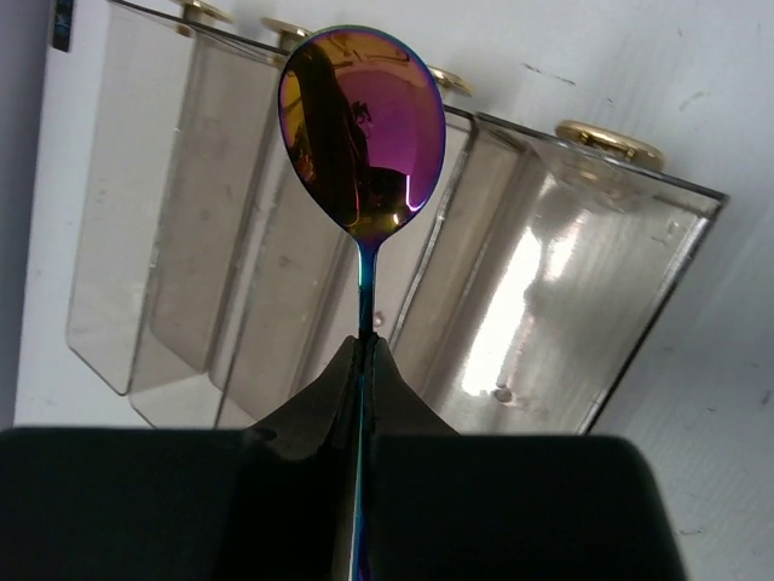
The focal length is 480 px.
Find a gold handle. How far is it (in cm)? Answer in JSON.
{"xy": [635, 151], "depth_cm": 15.4}
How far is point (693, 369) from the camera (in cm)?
18.9
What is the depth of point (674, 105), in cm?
18.3
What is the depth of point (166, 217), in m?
0.260
